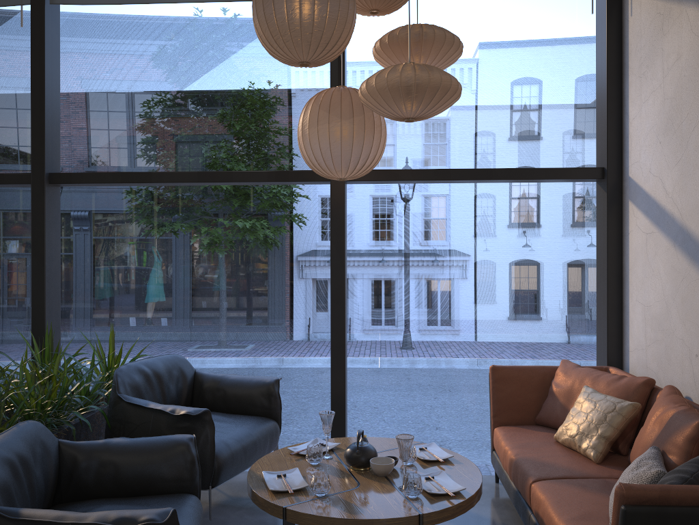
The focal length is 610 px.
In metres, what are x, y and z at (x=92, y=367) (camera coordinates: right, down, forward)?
(-1.48, 0.60, 3.48)

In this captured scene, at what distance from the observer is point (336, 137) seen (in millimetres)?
2949

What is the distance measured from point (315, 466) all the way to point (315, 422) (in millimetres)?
1352

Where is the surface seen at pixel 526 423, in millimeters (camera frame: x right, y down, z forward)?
(1115, 1012, 3811)

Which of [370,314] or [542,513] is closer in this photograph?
[542,513]

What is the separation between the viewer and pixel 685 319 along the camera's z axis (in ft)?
10.3

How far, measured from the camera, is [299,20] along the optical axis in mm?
2519

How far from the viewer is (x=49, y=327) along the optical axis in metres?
4.21

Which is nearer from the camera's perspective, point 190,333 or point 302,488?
point 302,488

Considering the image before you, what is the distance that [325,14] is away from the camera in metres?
2.53

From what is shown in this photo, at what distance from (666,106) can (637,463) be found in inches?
79.5

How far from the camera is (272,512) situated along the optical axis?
248 cm

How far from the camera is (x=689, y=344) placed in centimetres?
311

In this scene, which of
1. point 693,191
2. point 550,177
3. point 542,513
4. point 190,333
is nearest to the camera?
point 542,513

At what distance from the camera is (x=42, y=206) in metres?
4.16

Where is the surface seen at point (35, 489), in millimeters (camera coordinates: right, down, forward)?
(-1251, 902, 2414)

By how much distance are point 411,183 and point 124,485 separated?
8.52ft

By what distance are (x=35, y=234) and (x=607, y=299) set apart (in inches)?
153

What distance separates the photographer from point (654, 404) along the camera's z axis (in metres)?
2.87

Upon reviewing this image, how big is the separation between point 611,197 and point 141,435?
321cm

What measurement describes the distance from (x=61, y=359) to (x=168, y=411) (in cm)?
170

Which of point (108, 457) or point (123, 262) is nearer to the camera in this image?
point (108, 457)

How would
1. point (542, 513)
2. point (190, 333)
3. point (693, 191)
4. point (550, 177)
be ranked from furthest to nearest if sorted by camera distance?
point (190, 333) > point (550, 177) > point (693, 191) > point (542, 513)
